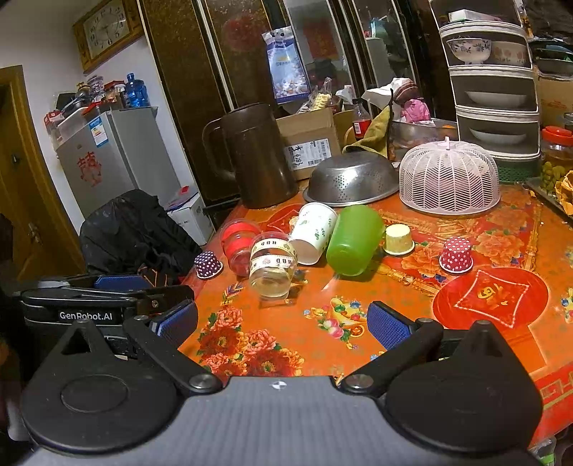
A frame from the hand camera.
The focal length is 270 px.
Question: need width of the jar at (273,256)
Give it in centimetres. A rough figure will do. Number only.
Answer: 6

Question: Could you tell me the width of the brown jug? Give it in centimetres. A rough figure will do. Number only.
Answer: 19

Question: Tell me how wide the green plastic cup at (359,228) is. Give it in centimetres. A rough figure will do. Number only.
Answer: 6

